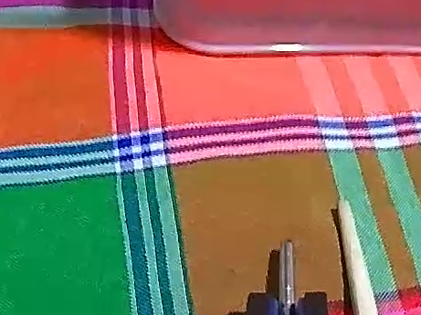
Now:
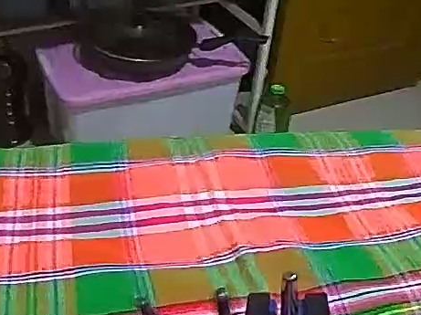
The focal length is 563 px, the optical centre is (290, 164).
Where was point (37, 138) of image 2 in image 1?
out of view
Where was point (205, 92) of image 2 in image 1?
out of view
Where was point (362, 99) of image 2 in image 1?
out of view
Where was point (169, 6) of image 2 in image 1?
out of view
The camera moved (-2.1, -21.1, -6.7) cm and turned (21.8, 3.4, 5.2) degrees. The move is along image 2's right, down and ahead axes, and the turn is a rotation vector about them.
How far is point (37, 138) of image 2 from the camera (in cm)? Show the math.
Same point in image 1: out of view, so can't triangulate
Estimated depth ~ 158.1 cm
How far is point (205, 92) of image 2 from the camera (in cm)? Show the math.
Same point in image 1: out of view, so can't triangulate
Estimated depth ~ 146.6 cm
